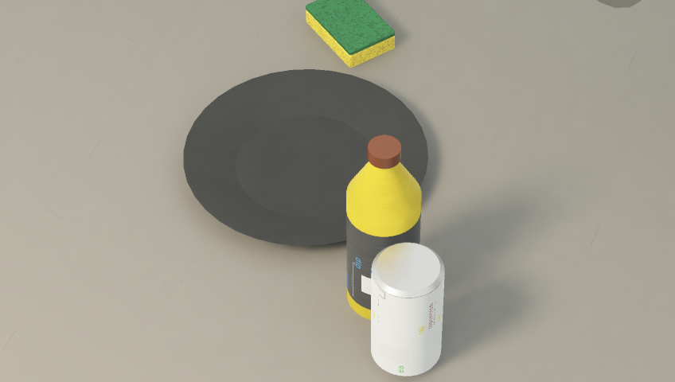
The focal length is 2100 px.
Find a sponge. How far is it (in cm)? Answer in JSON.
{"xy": [350, 29], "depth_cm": 224.9}
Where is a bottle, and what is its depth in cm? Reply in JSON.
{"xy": [378, 216], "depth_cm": 190.1}
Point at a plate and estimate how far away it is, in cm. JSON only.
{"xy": [294, 152], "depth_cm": 215.4}
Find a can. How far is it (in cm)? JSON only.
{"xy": [407, 309], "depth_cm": 188.3}
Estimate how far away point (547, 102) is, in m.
2.21
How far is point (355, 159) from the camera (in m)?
2.15
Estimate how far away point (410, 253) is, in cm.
190.2
